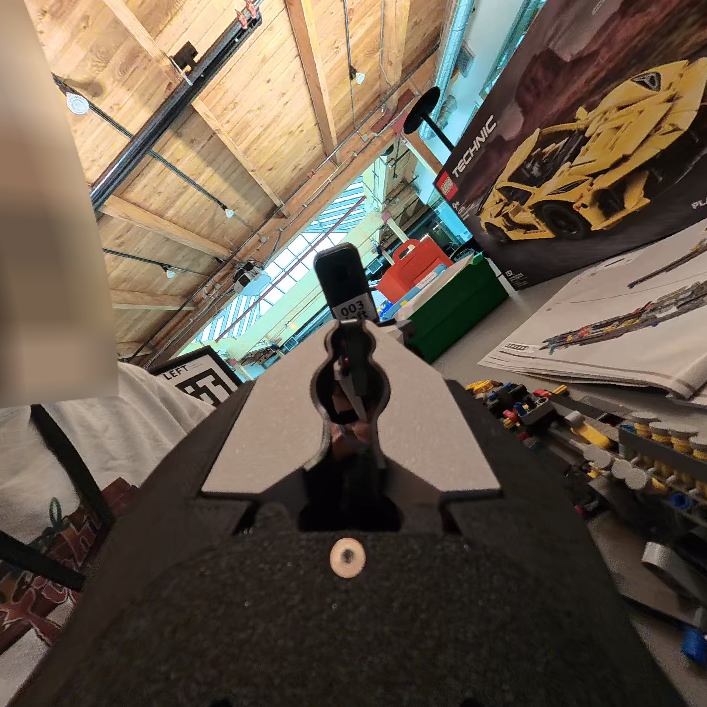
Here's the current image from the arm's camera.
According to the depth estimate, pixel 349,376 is 16.9 centimetres from the camera.
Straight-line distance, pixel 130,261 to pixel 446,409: 486.6 centimetres.
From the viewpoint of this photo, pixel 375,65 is 414.1 centimetres away.
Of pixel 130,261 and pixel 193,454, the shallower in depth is pixel 193,454.
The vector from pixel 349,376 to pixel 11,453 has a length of 27.9 centimetres.
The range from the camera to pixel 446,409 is 8.4 centimetres.
